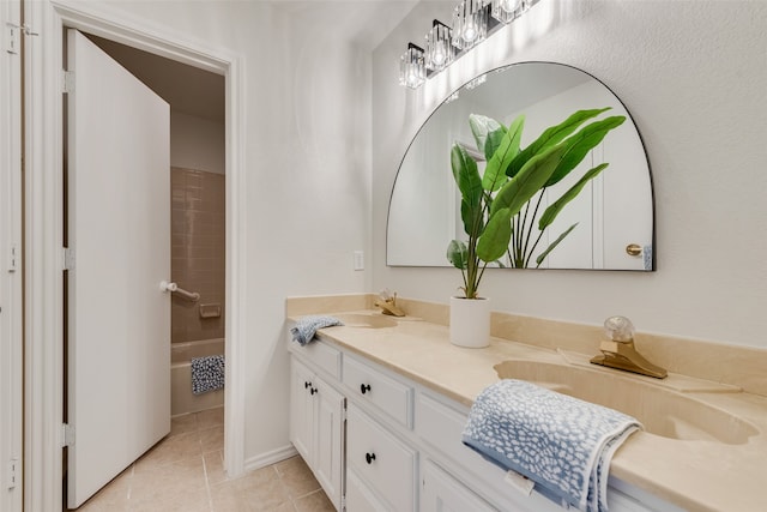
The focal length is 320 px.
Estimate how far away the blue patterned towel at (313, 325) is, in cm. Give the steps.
Edges: (291, 340), (334, 316)
True size ≈ 21.5 cm
Size in pixels = √((334 − 291)² + (340 − 316)²) = 49 px
Depth = focal length × true size ÷ size in pixels = 320 × 21.5 ÷ 49 = 140.4 cm
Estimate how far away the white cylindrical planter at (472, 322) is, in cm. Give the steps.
Edges: (470, 298), (470, 348)
True size ≈ 17.1 cm
Size in pixels = 348 − 298 = 50 px
Depth = focal length × true size ÷ size in pixels = 320 × 17.1 ÷ 50 = 109.4 cm
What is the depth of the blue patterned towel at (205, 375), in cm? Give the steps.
Edges: (207, 356), (207, 392)
True size ≈ 27.3 cm
Size in pixels = 392 − 356 = 36 px
Depth = focal length × true size ÷ size in pixels = 320 × 27.3 ÷ 36 = 242.7 cm
